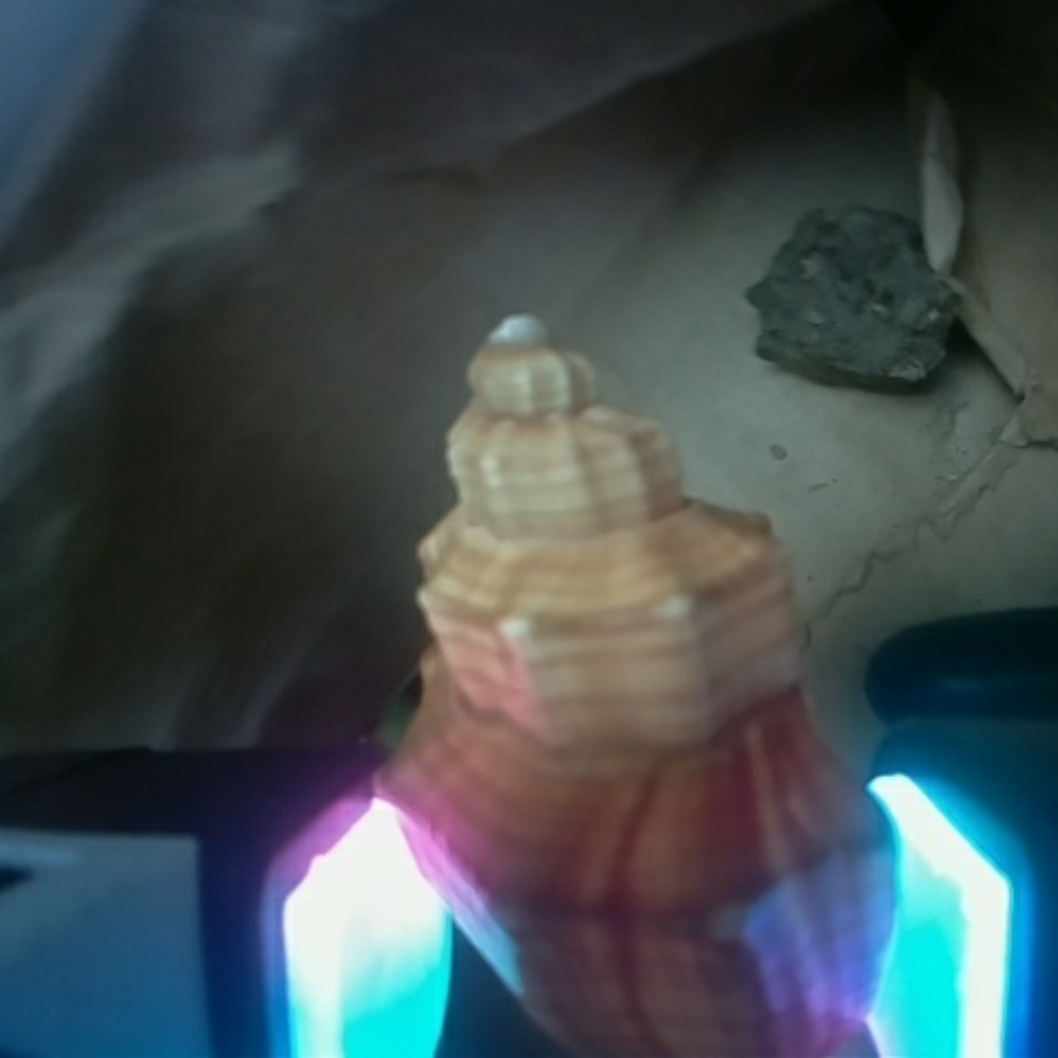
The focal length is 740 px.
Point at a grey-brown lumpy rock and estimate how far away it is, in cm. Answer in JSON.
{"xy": [855, 296], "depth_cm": 12.3}
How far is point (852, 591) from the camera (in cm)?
14.7
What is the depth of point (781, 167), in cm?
14.5
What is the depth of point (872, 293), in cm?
12.3
